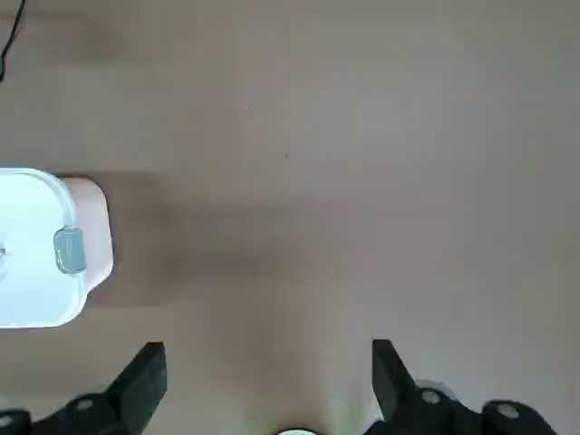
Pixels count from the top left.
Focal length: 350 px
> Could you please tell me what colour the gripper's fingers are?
Black.
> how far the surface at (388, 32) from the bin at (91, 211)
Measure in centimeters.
56.6
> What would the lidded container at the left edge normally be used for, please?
It would normally be used for storing things, such as food.
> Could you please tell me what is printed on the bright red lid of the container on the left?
The lid is white, not red.
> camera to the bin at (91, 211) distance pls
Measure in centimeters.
56.8
